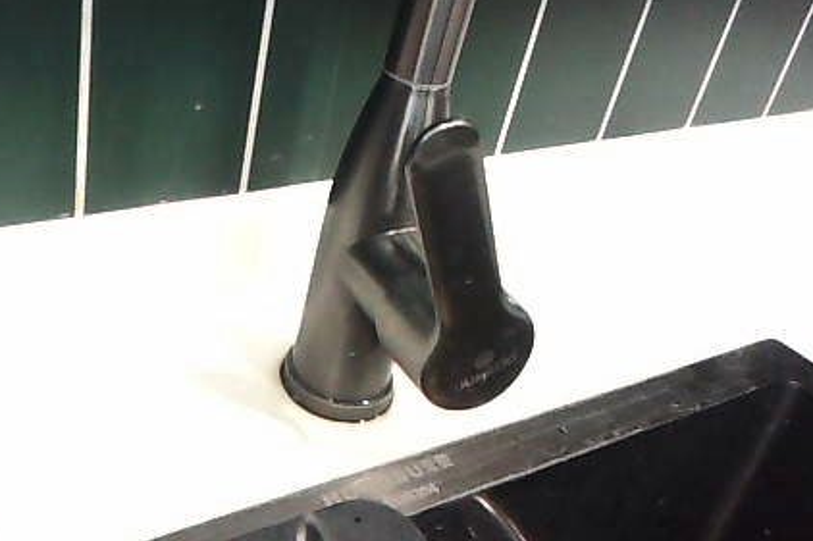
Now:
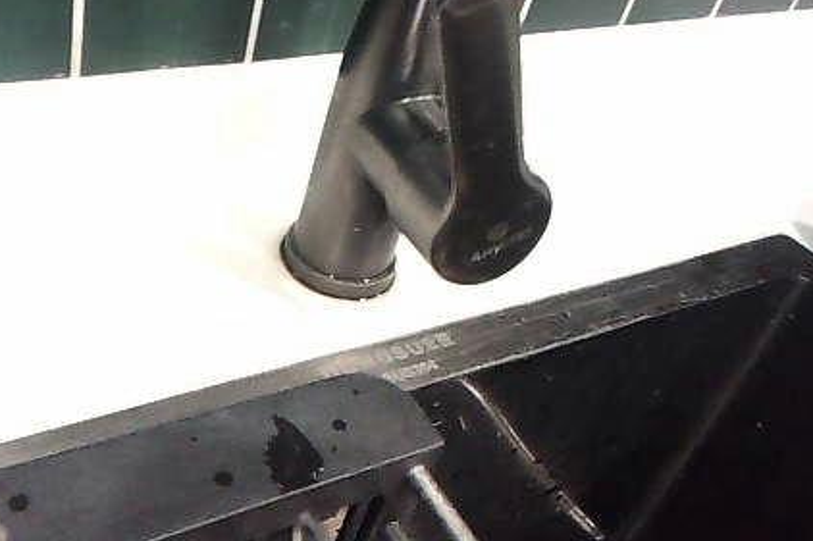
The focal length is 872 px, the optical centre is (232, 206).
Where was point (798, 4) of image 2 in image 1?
[769, 111]
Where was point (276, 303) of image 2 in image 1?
[277, 428]
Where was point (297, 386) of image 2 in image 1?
[299, 515]
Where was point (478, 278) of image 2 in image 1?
[469, 403]
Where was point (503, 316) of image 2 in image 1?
[500, 434]
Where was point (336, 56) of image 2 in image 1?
[326, 185]
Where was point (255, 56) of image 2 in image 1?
[249, 187]
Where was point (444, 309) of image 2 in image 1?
[439, 431]
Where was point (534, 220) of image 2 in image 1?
[518, 346]
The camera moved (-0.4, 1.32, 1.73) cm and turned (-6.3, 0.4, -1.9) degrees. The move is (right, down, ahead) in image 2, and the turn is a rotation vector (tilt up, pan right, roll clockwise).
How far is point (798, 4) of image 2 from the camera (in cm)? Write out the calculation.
In image 1: (769, 111)
Lens distortion: small
With the camera's turn undone = (769, 111) rotated by (6.3, -0.4, 1.9) degrees = (774, 31)
Shift in y = 31 − 4 = 27 px
Pixels from centre = 31 − 206 = -175 px
Depth = (focal length × move down − pixels from centre × move ahead) / shift = (872 × 1.32 − (-175) × 1.73) / 27 = (1151.04 − (-302.75)) / 27 = 1453.79 / 27 = 53.8 cm
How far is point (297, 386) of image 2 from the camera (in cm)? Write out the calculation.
In image 1: (299, 515)
Lens distortion: small
With the camera's turn undone = (299, 515) rotated by (6.3, -0.4, 1.9) degrees = (282, 412)
Shift in y = 412 − 386 = 26 px
Pixels from centre = 412 − 206 = 206 px
Depth = (focal length × move down − pixels from centre × move ahead) / shift = (872 × 1.32 − 206 × 1.73) / 26 = (1151.04 − 356.38) / 26 = 794.66 / 26 = 30.6 cm
